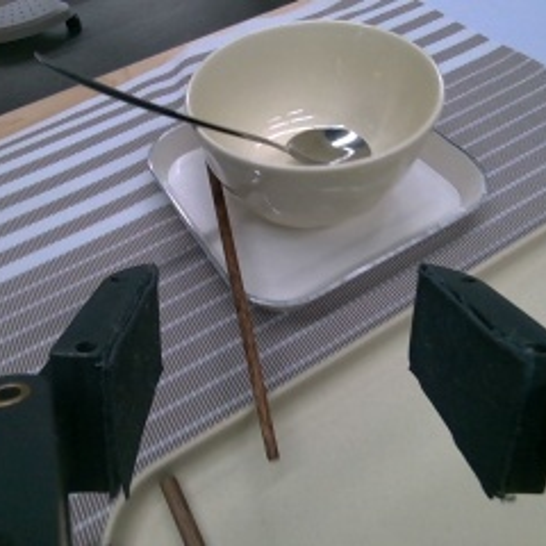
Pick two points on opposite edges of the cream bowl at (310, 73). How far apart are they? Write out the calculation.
Actual size: about 11.8 cm
Opposite edges: (207, 162), (438, 71)
Apparent size = sqrt((438 - 207)^2 + (162 - 71)^2) = 248 px
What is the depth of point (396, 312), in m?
0.234
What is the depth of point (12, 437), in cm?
6.1
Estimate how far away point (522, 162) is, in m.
0.285
